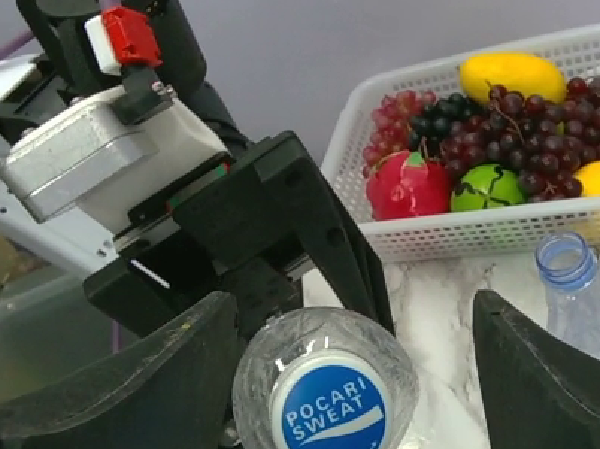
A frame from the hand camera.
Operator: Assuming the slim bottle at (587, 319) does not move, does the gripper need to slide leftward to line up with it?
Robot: No.
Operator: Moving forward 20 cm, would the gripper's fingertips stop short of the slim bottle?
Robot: No.
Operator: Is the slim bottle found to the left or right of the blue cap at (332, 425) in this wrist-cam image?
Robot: Right.
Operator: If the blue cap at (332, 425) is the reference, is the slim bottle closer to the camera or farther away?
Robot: Farther.
